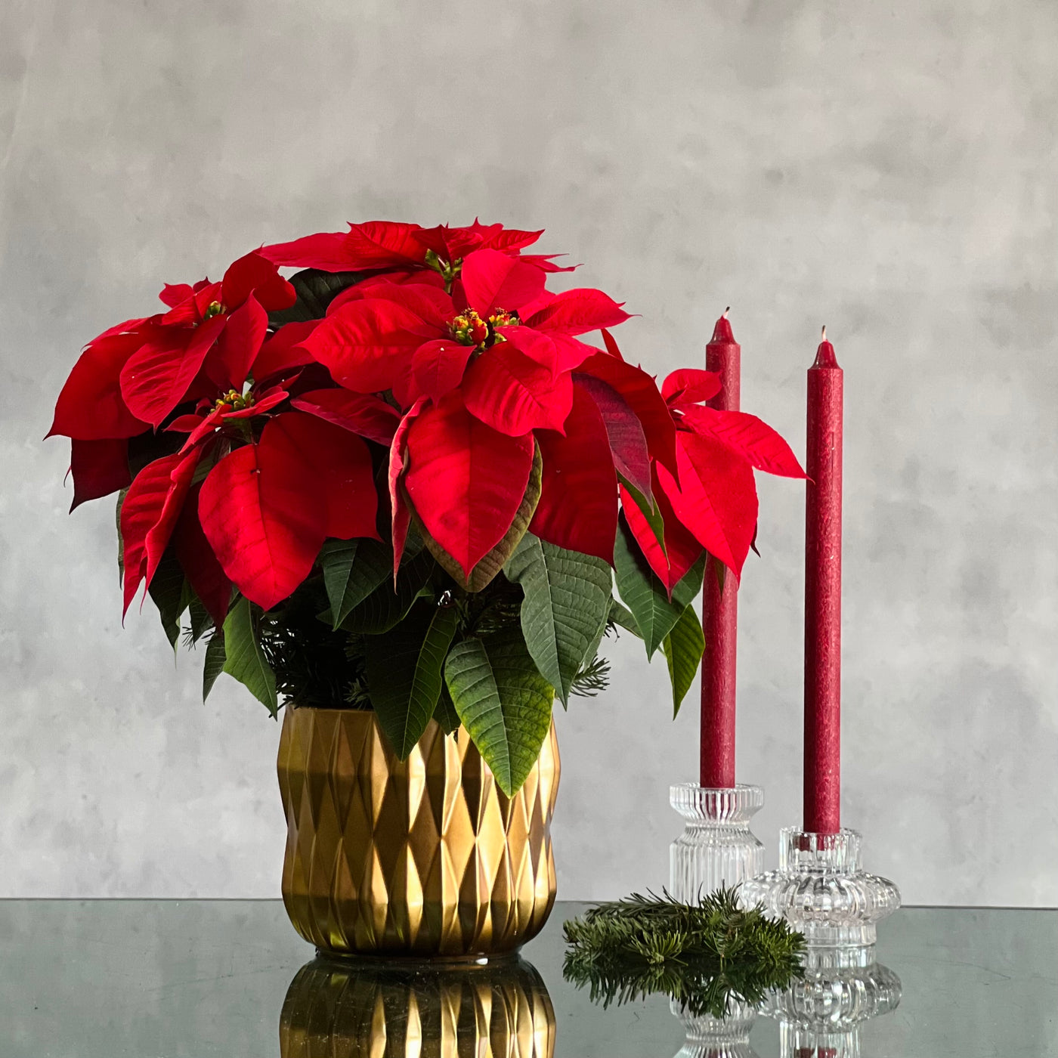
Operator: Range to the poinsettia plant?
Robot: 96.0 centimetres
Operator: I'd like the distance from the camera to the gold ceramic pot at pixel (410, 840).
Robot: 108.5 centimetres
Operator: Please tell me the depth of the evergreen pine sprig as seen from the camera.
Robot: 114.0 centimetres
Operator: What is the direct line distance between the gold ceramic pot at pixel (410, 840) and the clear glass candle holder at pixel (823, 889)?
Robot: 24.9 centimetres
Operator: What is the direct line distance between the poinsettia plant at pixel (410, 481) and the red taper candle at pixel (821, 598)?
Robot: 31.4 centimetres
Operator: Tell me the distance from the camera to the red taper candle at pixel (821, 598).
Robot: 116.2 centimetres
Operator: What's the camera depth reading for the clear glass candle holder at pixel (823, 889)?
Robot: 114.9 centimetres
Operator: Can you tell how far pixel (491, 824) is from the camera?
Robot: 110.2 centimetres
